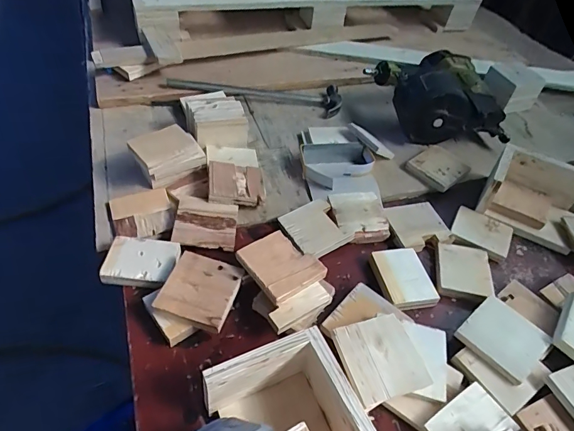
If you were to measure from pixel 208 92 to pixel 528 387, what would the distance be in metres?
0.71

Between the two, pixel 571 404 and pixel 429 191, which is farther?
pixel 429 191

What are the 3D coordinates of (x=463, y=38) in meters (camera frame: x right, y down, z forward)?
(0.490, -0.492, 1.136)

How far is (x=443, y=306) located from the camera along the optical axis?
0.58 m

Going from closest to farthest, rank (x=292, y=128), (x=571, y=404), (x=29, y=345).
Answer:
(x=571, y=404)
(x=292, y=128)
(x=29, y=345)

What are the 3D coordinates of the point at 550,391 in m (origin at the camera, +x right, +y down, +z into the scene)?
(0.314, 0.209, 0.487)

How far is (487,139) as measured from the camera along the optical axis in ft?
2.74

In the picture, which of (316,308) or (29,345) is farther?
(29,345)

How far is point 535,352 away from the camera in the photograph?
0.51 metres

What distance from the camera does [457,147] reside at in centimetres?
84.1

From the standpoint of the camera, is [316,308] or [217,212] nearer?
[316,308]

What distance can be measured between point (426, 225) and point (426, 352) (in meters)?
0.22

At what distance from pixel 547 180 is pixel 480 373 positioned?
0.39 metres

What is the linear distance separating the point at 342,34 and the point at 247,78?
299 mm

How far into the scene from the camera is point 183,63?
0.86 metres

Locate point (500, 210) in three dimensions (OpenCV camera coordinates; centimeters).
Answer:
(35.7, -0.9, 68.5)

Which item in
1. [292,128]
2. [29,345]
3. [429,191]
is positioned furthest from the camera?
[29,345]

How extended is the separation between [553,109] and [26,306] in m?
1.51

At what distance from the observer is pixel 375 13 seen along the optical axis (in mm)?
1129

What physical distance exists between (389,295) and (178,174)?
0.38 m

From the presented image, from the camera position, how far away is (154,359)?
490 mm

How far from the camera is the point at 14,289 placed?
3.980ft

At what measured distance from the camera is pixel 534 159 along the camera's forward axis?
0.70m
